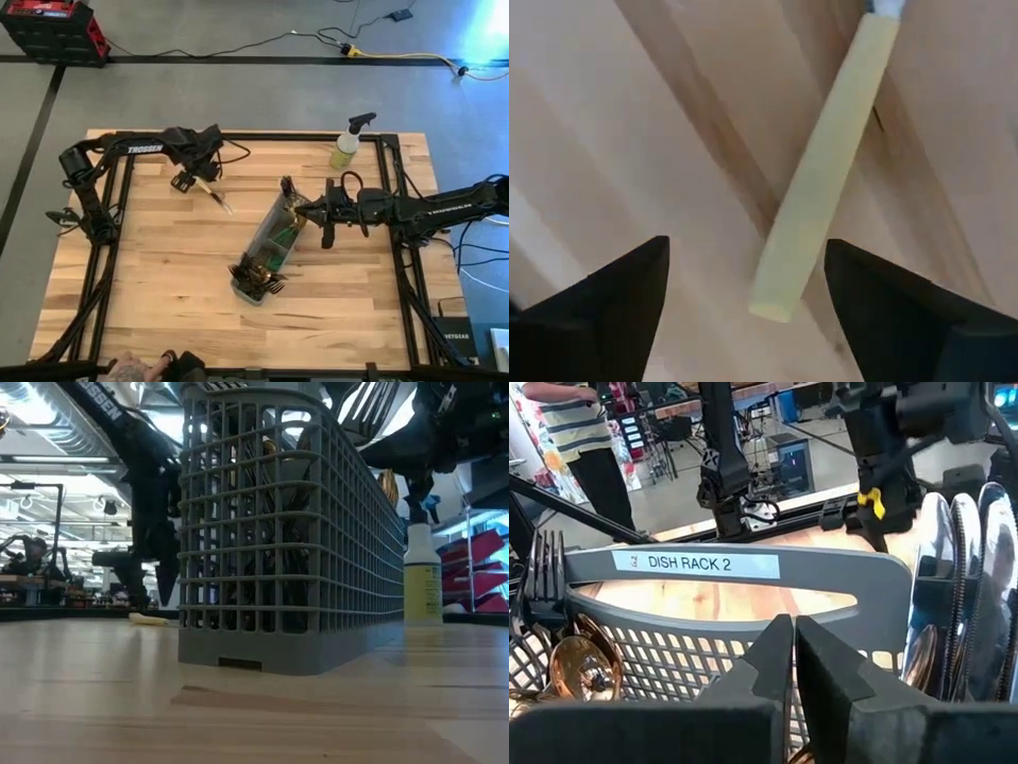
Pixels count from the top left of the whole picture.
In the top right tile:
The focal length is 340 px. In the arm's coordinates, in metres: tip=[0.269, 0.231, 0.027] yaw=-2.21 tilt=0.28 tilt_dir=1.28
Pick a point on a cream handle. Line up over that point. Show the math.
Cream handle: pixel (821, 181)
Spot straight below the gripper: (763, 212)
Error right in the image ~ 0.020 m
Error up in the image ~ 0.022 m
Image right, in the arm's axes = (cos(yaw), sin(yaw)) = (cos(-2.21), sin(-2.21)) = (-0.597, -0.803)
Image up, in the arm's axes = (-sin(yaw), cos(yaw)) = (0.803, -0.597)
Move = error right * image right + error up * image up = 0.020 * (-0.597, -0.803) + 0.022 * (0.803, -0.597) = (0.006, -0.029) m
Target = tip + move = (0.269, 0.231) + (0.006, -0.029) = (0.275, 0.202) m
Distance to move = sqrt(0.006**2 + (-0.029)**2) = 0.030 m
Already lined up (within 0.02 m)? 0.030 >= 0.02, so no
